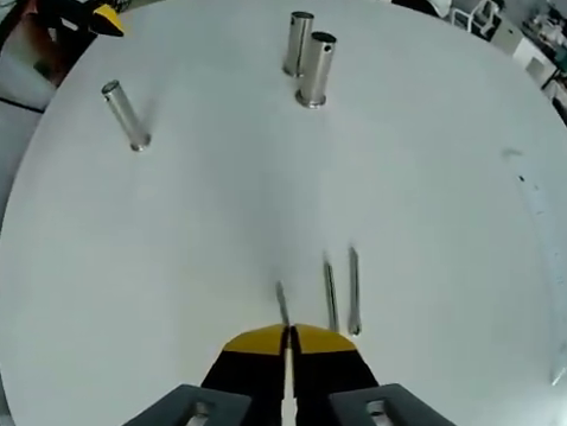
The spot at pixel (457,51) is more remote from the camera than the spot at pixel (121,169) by 15.9 cm.
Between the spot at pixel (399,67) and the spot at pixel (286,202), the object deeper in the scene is the spot at pixel (399,67).
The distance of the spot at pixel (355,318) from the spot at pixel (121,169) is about 19.7 cm.
